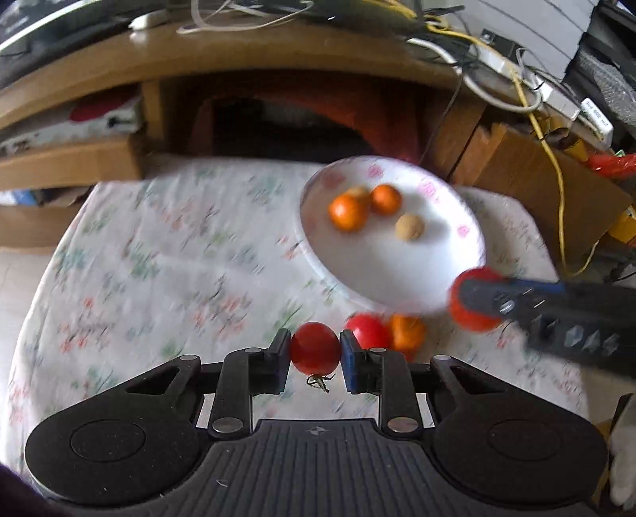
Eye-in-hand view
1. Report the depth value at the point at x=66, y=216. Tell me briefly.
16.0in.
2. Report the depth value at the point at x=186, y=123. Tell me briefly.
12.9in.
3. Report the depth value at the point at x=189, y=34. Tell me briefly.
9.8in.
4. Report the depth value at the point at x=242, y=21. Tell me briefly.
11.0in.
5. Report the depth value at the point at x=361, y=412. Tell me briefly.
8.0in.
